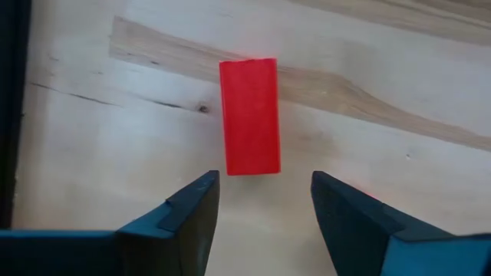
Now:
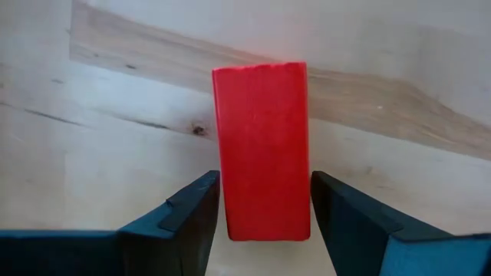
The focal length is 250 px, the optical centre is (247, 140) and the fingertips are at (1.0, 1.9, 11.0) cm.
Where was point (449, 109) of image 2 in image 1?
[369, 94]
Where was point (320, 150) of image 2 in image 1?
[286, 122]
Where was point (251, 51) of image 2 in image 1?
[237, 53]
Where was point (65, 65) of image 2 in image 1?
[105, 61]
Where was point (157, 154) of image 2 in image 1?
[171, 127]
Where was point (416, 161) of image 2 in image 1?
[350, 129]
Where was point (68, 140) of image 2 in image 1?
[103, 116]
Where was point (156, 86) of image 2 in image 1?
[172, 76]
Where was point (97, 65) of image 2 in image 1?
[130, 61]
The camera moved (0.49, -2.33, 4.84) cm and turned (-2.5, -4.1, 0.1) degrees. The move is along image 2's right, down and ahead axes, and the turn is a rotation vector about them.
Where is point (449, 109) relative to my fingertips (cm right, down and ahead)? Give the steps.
Match in image 1: (369, 94)
Lens distortion: small
Corrected for the turn = (369, 94) rotated by (2.5, 4.1, -0.1) degrees = (393, 80)
Shift in x = 393 − 449 = -56 px
Pixels from centre = 393 − 247 = 146 px
Depth = (focal length × move right − pixels from centre × move ahead) / shift = (250 × 0.49 − 146 × 4.84) / (-56) = (122.5 − 706.64) / (-56) = -584.14 / (-56) = 10.4 cm
Right of the camera ≈ 8.6 cm
Down from the camera ≈ -1.3 cm
From the fingertips = (right, down, depth) − fingertips = (8.6, -1.3, 10.4) − (1.0, 1.9, 11.0) = (7.6, -3.2, -0.6) cm
Would closing now pinch that exact spot? no
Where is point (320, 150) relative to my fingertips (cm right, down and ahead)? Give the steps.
Match in image 1: (286, 122)
Lens distortion: small
Corrected for the turn = (286, 122) rotated by (2.5, 4.1, -0.1) degrees = (305, 111)
Shift in y = 111 − 150 = -39 px
Pixels from centre = 111 − 140 = -29 px
Depth = (focal length × move down − pixels from centre × move ahead) / shift = (250 × (-2.33) − (-29) × 4.84) / (-39) = (-582.5 − (-140.36)) / (-39) = -442.14 / (-39) = 11.3 cm
Right of the camera = (x − centre x) × depth / focal length = (320 − 247) × 11.3 / 250 = 3.3 cm
Down from the camera = (y − centre y) × depth / focal length = (150 − 140) × 11.3 / 250 = 0.5 cm
From the fingertips = (right, down, depth) − fingertips = (3.3, 0.5, 11.3) − (1.0, 1.9, 11.0) = (2.3, -1.4, 0.3) cm
Would closing now pinch that exact spot? maybe
